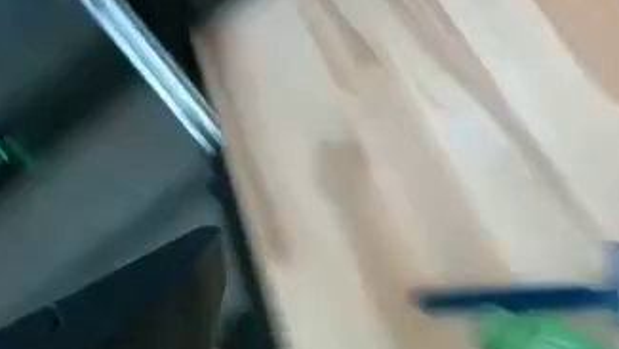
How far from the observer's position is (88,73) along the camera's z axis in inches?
23.03

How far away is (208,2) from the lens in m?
0.53

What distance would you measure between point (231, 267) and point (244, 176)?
2.57 inches

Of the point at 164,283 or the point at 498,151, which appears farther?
the point at 498,151

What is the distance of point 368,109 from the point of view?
40.0cm

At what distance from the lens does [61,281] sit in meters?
0.54

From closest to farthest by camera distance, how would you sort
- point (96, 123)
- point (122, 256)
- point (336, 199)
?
point (336, 199) < point (122, 256) < point (96, 123)

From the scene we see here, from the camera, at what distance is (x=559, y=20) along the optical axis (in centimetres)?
33.8

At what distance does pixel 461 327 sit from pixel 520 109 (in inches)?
4.81

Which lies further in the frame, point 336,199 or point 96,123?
point 96,123

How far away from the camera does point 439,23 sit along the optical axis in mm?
389

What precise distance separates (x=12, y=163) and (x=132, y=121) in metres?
0.14

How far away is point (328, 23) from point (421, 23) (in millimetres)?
80

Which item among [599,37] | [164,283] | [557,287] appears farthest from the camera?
[599,37]

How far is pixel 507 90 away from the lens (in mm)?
343

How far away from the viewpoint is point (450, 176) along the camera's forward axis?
1.137 feet

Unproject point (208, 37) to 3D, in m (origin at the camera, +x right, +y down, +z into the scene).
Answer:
(-0.083, -0.116, 0.532)

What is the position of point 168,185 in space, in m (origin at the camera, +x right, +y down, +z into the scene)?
(-0.106, 0.008, 0.493)

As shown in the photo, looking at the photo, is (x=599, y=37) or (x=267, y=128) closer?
(x=599, y=37)

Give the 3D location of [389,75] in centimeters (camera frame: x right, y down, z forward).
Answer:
(5.3, -6.4, 39.9)

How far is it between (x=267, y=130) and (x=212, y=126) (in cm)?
5.3

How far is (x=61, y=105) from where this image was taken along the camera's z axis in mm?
598
